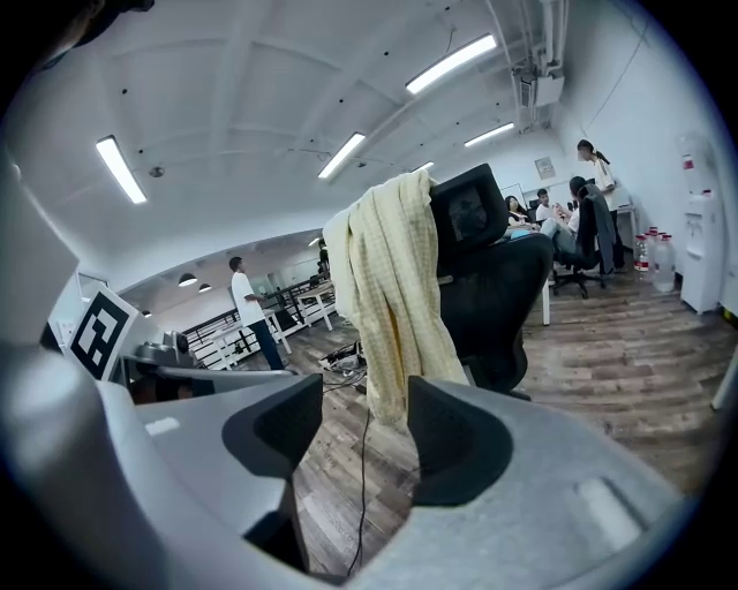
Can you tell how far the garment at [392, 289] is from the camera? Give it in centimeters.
about 16.0 centimeters
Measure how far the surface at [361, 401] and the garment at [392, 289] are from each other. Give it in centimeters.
about 130.8 centimeters
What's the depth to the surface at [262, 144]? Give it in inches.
about 90.8 inches
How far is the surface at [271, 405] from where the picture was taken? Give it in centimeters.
about 6.3 centimeters
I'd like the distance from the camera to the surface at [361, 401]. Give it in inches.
about 46.0 inches
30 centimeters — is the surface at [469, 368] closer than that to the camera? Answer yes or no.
no
